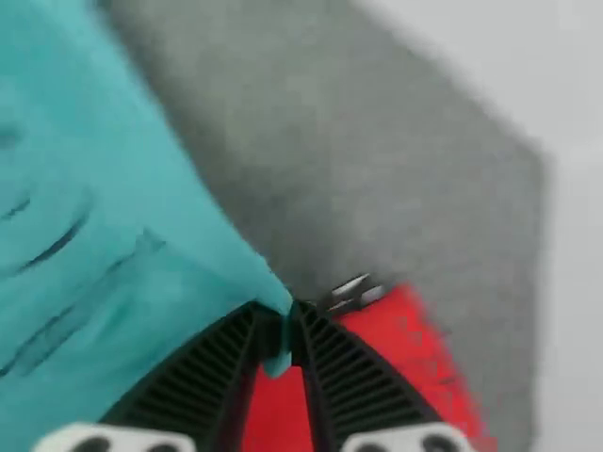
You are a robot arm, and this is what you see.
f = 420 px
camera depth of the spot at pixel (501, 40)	402 mm
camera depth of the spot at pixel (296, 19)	304 mm
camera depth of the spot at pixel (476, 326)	377 mm
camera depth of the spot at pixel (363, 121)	328 mm
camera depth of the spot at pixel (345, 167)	312 mm
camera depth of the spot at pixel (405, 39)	372 mm
